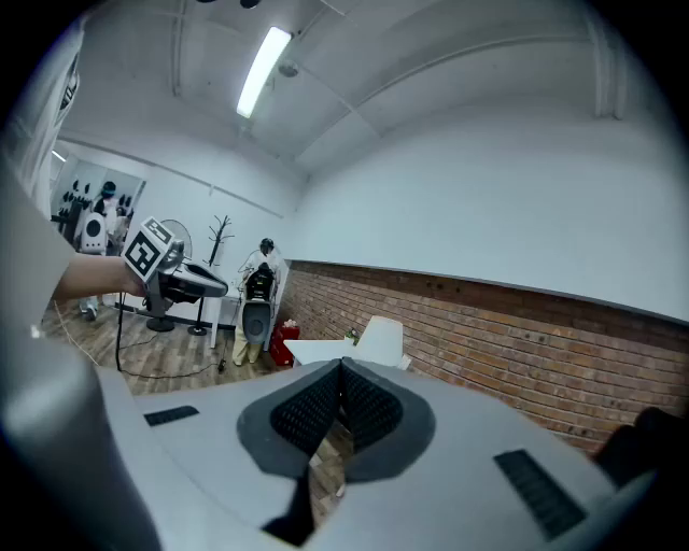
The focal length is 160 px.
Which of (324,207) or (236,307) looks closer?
(324,207)

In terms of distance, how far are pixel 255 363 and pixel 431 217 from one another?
230.4cm

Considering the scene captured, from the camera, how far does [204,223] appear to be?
1804 millimetres

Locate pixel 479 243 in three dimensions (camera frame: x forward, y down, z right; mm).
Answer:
(728, -183, 726)

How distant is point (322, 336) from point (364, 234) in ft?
3.636

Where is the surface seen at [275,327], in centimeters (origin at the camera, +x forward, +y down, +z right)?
(209.3, 69.4, -97.4)

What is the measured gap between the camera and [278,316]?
8.311 ft

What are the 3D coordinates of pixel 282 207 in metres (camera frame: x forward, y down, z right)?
(2.542, -1.198, -1.072)

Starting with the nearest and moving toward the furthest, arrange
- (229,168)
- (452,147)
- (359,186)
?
(452,147)
(359,186)
(229,168)

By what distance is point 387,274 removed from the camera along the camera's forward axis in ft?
4.215

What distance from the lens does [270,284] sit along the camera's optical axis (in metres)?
1.697

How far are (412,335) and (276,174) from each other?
303.3 centimetres

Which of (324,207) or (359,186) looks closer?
(359,186)

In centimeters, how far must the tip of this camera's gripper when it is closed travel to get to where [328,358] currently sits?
95.9

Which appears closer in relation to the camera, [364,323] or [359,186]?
[364,323]

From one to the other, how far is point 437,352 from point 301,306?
65.38 inches

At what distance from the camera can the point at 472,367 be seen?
70.2cm

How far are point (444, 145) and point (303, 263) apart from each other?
84.45 inches

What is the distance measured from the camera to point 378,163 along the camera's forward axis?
4.825ft

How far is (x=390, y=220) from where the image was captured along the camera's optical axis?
120.9 cm

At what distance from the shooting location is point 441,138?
0.980 meters

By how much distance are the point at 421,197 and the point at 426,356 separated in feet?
3.571

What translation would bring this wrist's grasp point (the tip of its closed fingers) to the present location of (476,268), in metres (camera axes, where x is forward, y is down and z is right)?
(0.615, -0.100, 0.694)

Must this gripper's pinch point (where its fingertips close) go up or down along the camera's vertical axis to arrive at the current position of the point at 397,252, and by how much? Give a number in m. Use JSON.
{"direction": "up", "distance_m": 0.229}

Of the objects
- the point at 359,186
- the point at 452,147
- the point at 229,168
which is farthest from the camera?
the point at 229,168

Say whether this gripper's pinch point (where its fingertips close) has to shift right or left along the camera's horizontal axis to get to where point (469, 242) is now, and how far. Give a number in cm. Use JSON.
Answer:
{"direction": "right", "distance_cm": 69.8}

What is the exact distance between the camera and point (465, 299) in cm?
83.2
